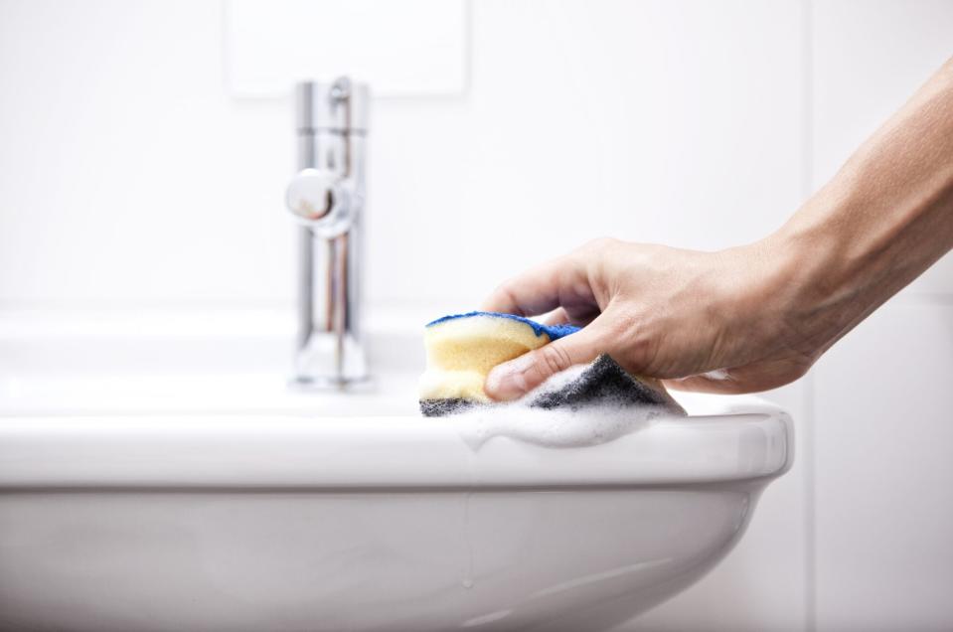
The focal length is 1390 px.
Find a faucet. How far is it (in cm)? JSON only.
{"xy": [330, 232], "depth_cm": 70.7}
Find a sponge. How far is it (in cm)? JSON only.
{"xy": [510, 342], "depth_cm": 50.7}
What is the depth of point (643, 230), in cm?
77.4
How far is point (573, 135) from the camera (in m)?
0.782
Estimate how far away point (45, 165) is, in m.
0.808
